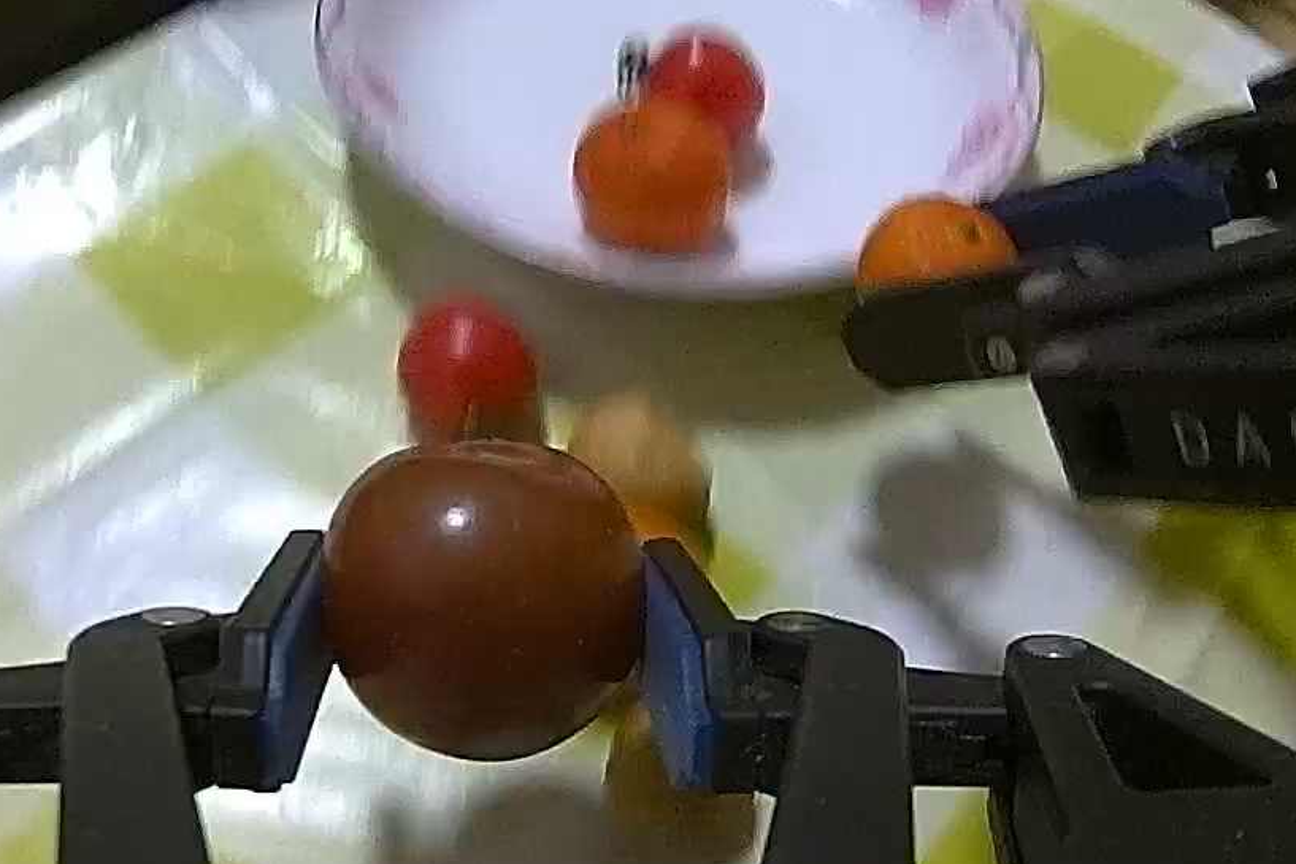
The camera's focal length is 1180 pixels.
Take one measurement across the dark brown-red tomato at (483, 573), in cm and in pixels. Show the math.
Actual span ≈ 3.8 cm
Opposite edges: (483, 441), (483, 761)
Span in pixels = 761 − 441 = 320 px
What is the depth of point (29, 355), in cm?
25.8
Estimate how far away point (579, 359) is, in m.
0.259
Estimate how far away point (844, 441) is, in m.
0.243
